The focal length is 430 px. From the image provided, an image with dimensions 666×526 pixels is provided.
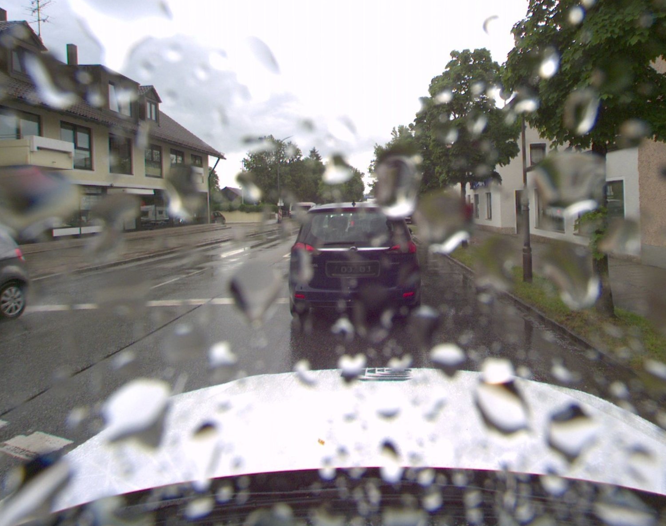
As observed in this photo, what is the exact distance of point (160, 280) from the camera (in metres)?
10.6

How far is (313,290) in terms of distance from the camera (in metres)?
5.56

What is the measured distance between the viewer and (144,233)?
25809mm

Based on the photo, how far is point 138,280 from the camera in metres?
11.0

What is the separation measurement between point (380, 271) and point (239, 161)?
5317 centimetres

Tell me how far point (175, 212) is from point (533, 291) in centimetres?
3532

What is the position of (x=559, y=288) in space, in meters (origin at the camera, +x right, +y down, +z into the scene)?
(3.90, 0.43, 7.20)

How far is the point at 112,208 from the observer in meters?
24.8

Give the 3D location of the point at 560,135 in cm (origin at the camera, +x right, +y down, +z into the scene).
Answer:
(285, -155, 500)

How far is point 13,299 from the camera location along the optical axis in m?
7.25

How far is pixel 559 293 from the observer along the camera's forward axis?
6689mm

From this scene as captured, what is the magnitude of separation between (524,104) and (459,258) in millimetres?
6693

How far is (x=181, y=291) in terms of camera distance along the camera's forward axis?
8.91 meters

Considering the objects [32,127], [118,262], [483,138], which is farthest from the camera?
[32,127]

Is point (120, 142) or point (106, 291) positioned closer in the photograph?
point (106, 291)

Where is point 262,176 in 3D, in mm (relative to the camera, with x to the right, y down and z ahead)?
(-8610, -10725, 53582)

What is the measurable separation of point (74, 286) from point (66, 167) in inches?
522

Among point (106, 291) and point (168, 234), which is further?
point (168, 234)

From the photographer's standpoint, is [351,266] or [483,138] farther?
[483,138]

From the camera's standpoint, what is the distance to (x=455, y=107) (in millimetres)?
11746

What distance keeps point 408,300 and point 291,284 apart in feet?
4.88

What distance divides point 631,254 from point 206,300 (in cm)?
978

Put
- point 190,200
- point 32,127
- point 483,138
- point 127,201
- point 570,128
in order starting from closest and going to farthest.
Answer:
point 570,128
point 483,138
point 32,127
point 127,201
point 190,200
